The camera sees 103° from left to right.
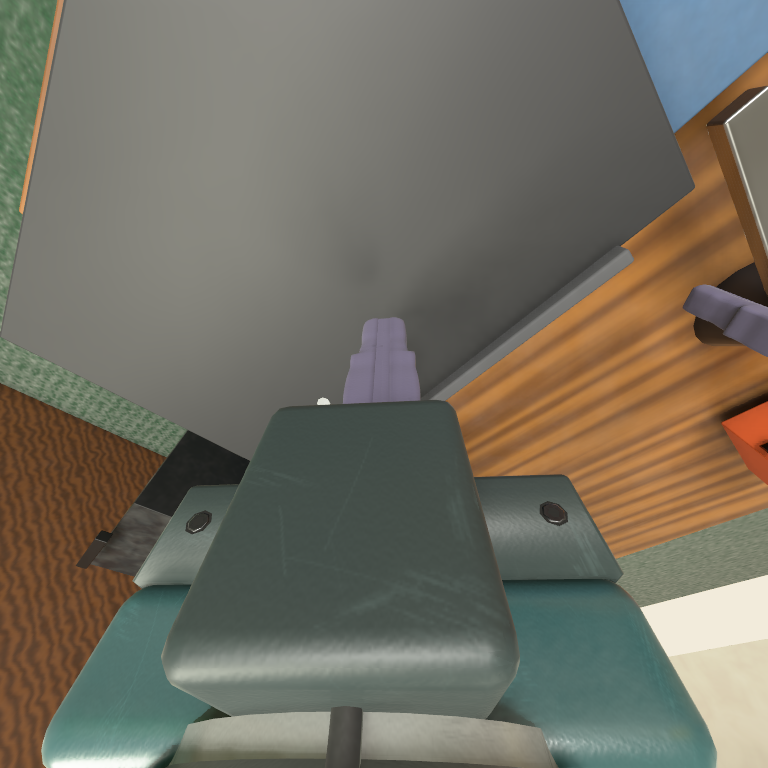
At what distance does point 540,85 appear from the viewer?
137 millimetres

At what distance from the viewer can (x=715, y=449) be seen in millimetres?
408

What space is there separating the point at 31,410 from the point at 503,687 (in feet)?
6.825

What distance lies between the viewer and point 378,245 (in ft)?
0.581

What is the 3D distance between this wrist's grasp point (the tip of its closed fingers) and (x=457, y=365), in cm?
8.1

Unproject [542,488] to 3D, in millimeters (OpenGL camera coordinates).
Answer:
(31, -21, -60)

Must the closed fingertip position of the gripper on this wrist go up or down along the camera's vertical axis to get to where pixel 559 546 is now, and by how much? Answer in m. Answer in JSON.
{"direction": "down", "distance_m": 0.055}

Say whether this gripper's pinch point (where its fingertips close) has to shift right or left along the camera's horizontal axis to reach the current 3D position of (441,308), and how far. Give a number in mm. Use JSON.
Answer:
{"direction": "right", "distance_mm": 37}

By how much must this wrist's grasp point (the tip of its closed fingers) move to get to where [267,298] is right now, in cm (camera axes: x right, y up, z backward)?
(-7.5, 2.7, -3.0)

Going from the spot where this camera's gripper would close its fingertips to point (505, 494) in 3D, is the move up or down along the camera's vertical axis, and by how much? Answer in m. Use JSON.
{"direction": "down", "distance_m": 0.050}

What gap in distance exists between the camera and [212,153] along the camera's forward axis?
152mm

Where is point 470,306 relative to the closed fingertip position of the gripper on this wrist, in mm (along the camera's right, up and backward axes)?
(56, 22, -32)

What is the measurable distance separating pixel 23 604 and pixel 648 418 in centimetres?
183.9

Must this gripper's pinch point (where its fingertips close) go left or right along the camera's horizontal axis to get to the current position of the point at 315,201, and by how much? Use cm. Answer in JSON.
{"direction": "left", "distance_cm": 3.7}

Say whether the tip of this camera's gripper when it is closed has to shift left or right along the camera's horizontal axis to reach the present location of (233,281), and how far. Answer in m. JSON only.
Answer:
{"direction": "left", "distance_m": 0.094}

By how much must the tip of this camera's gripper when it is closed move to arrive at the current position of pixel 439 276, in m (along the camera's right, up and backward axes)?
(0.033, 0.038, -0.021)

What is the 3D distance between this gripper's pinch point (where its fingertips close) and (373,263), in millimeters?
48

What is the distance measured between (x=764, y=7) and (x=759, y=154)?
72 mm

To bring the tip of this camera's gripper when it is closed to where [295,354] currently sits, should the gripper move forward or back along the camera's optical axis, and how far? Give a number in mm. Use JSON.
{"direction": "forward", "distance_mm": 54}

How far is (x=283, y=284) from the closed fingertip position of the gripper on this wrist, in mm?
76
